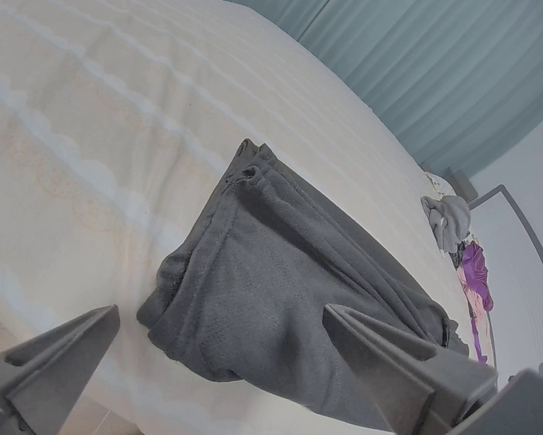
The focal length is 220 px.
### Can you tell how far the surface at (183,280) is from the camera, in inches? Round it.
It's about 4 in away.

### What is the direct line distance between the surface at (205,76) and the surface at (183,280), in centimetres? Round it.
Around 23 cm.

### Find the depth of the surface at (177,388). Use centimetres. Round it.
I'd say 8 cm.

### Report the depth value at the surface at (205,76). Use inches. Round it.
Around 9 in.

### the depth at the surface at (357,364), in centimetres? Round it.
Around 8 cm.

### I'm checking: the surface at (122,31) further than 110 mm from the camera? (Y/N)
Y

